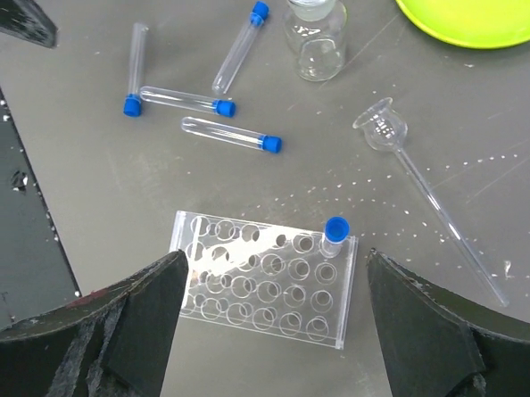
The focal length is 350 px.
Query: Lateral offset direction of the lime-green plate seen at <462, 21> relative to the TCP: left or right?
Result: Right.
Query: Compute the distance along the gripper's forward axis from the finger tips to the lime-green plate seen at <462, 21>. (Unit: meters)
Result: 0.215 metres.
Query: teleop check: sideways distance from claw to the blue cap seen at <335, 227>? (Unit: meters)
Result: Right: 0.031 metres.
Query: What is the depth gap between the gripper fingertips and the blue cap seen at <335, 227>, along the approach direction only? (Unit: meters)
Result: 0.035 metres.
